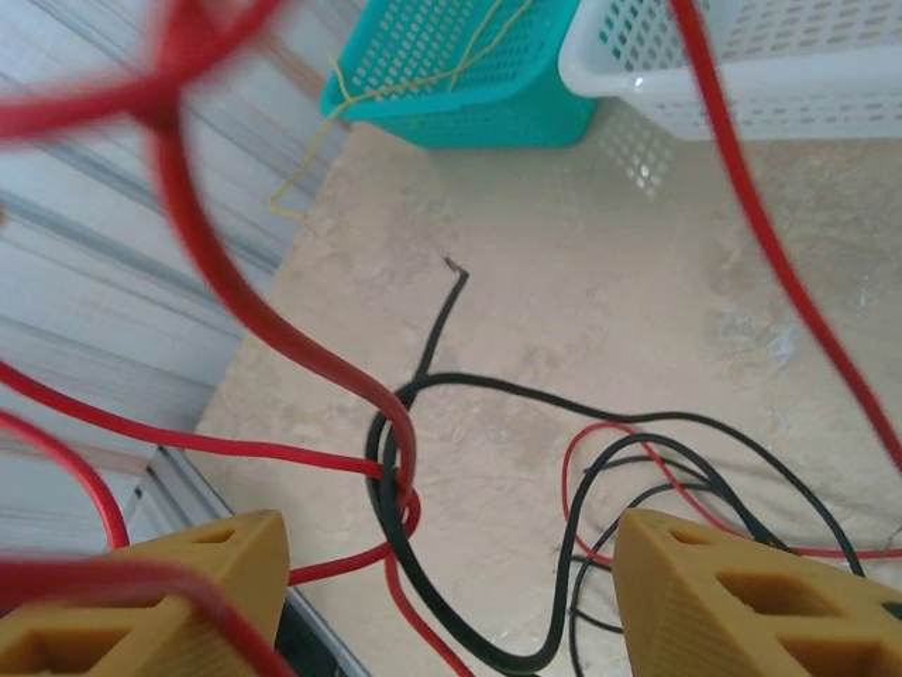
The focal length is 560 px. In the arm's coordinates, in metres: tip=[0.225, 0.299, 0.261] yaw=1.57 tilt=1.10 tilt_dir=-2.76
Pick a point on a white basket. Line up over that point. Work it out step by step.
White basket: pixel (809, 66)
Going straight down, the gripper lands at: (757, 603)
Gap right in the picture ≈ 0.091 m
Gap up in the picture ≈ 0.200 m
Picture right, in the arm's axes = (cos(yaw), sin(yaw)) = (cos(1.57), sin(1.57)) = (0.001, 1.000)
Picture up, in the arm's axes = (-sin(yaw), cos(yaw)) = (-1.000, 0.001)
Move = gap right × picture right + gap up × picture up = 0.091 × (0.001, 1.000) + 0.200 × (-1.000, 0.001) = (-0.200, 0.091) m
New position = tip + move = (0.225, 0.299) + (-0.200, 0.091) = (0.025, 0.390) m
Distance to move = √((-0.200)² + 0.091²) = 0.220 m
Lined up before the move (within 0.02 m)? 0.220 ≥ 0.02, so no
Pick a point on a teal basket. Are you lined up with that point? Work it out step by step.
Teal basket: pixel (509, 99)
Going straight down, the gripper lands at: (757, 603)
Gap right in the picture ≈ -0.055 m
Gap up in the picture ≈ 0.292 m
Picture right, in the arm's axes = (cos(yaw), sin(yaw)) = (cos(1.57), sin(1.57)) = (0.001, 1.000)
Picture up, in the arm's axes = (-sin(yaw), cos(yaw)) = (-1.000, 0.001)
Move = gap right × picture right + gap up × picture up = -0.055 × (0.001, 1.000) + 0.292 × (-1.000, 0.001) = (-0.292, -0.055) m
New position = tip + move = (0.225, 0.299) + (-0.292, -0.055) = (-0.067, 0.244) m
Distance to move = √((-0.292)² + (-0.055)²) = 0.297 m
Lined up (within 0.02 m)? 0.297 ≥ 0.02, so no
